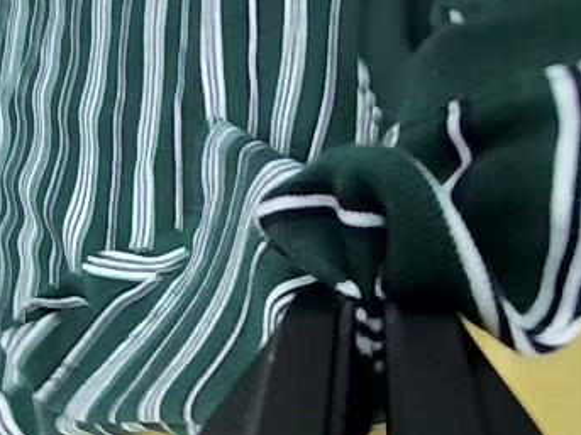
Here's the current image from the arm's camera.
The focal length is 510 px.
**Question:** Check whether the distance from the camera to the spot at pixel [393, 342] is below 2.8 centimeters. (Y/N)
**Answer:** N

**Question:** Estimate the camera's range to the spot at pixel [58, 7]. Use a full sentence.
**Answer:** From where the picture was taken, the spot at pixel [58, 7] is about 30.5 centimeters away.

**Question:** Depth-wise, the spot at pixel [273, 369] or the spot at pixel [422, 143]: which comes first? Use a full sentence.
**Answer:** Between the spot at pixel [273, 369] and the spot at pixel [422, 143], the one that comes first in depth is the spot at pixel [273, 369].

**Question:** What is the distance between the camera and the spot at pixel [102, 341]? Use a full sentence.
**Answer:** The distance from the camera to the spot at pixel [102, 341] comes out to 20.3 centimeters.

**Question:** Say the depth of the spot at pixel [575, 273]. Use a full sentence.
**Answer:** Seen from the camera, the spot at pixel [575, 273] lies at a depth of 7.1 centimeters.

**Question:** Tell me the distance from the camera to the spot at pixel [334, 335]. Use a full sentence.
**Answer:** The photo places the spot at pixel [334, 335] at a depth of 6.9 centimeters.

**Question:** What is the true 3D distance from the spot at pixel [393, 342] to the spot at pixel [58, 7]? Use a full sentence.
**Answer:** The actual distance between the spot at pixel [393, 342] and the spot at pixel [58, 7] is close to 30.6 centimeters.

